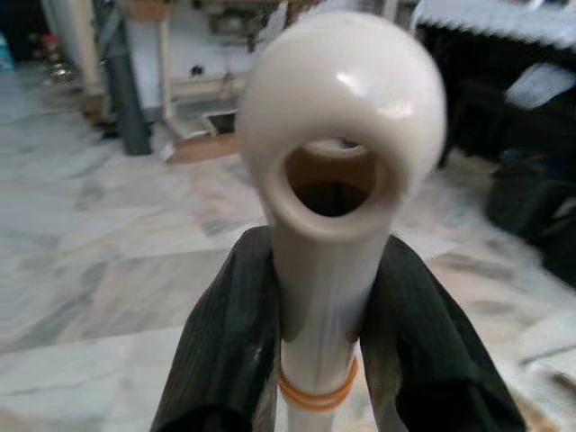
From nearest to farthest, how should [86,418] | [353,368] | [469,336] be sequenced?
[469,336]
[353,368]
[86,418]

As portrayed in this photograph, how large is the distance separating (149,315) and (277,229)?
104.4 cm

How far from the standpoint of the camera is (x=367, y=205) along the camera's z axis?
0.201 feet

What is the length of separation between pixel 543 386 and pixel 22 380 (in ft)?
4.130

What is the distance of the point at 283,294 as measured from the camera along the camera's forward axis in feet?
0.245

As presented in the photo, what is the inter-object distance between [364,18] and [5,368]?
112.6cm

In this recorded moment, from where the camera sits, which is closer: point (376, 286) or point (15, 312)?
point (376, 286)

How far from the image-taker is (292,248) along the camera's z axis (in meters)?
0.063

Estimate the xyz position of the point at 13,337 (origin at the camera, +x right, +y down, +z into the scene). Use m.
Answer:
(-0.698, 0.308, 0.915)

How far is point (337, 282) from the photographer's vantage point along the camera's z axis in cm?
6.7

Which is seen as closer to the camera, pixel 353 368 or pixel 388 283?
pixel 388 283

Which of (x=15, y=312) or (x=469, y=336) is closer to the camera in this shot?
(x=469, y=336)

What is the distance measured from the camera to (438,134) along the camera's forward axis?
0.211 ft

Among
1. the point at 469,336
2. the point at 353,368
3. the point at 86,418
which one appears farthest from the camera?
the point at 86,418

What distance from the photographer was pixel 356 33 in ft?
0.200

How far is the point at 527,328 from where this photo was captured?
3.482 ft

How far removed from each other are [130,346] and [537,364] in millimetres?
1063

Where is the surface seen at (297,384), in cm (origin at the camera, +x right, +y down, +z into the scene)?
(0.2, 4.6, 9.9)

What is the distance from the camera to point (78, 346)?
0.908m

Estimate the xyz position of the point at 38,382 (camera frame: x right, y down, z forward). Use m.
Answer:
(-0.588, 0.389, 0.844)

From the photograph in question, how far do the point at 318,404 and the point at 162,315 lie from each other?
3.253 feet

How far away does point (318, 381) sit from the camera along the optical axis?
0.096 m
